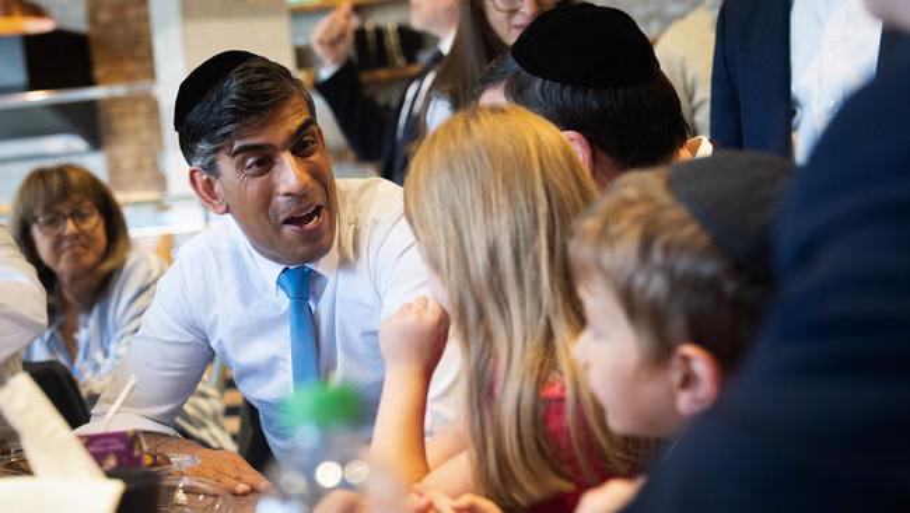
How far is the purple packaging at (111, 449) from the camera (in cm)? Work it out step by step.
Opposite edges: (84, 447), (141, 441)
Real span ≈ 5.6 cm
Span in the image = sqrt((141 - 84)^2 + (447 - 441)^2) = 57 px
Focal length ≈ 1140 px
Depth = focal length * real span / span in the image = 1140 * 5.6 / 57 = 112.0 cm
